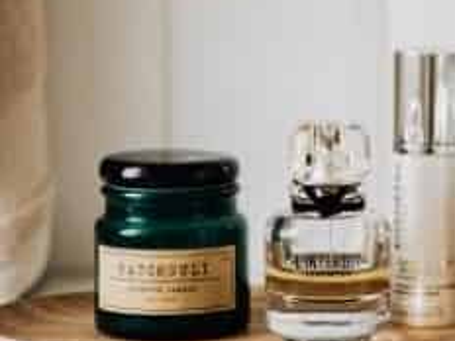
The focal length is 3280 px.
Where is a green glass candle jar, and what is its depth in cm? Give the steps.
Location: (169, 247)
Edge pixels: (167, 149), (173, 340)
Size in pixels = √((173 − 167)² + (340 − 149)²) = 191 px
True size ≈ 7.9 cm
Distance = focal length × true size / size in pixels = 3280 × 7.9 / 191 = 135.7 cm
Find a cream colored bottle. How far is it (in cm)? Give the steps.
Location: (426, 189)
Edge pixels: (426, 49), (428, 326)
Size in pixels = √((428 − 426)² + (326 − 49)²) = 277 px
True size ≈ 11.8 cm
Distance = focal length × true size / size in pixels = 3280 × 11.8 / 277 = 139.7 cm
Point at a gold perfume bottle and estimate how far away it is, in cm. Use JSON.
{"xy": [328, 243], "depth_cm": 136.1}
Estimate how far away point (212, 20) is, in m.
1.566
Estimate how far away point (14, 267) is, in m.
1.472
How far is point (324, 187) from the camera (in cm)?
136.1
